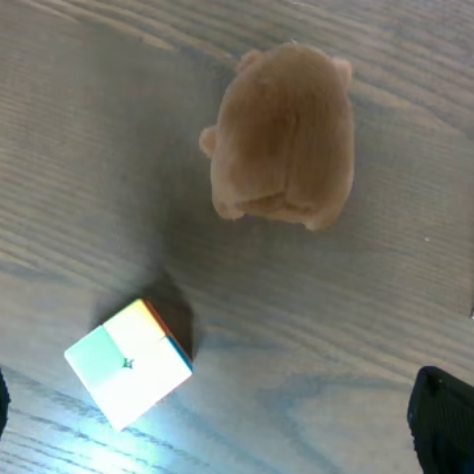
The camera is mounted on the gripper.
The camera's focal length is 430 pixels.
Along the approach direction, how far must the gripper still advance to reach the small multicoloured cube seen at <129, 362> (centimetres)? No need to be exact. Around 10 centimetres
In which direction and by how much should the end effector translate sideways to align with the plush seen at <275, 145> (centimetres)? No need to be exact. Right: 4 centimetres
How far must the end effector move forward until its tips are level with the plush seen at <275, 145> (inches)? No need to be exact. Around 6 inches
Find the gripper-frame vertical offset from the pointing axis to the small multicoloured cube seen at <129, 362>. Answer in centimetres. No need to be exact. Down: 8 centimetres
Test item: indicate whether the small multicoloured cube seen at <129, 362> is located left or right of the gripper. Left
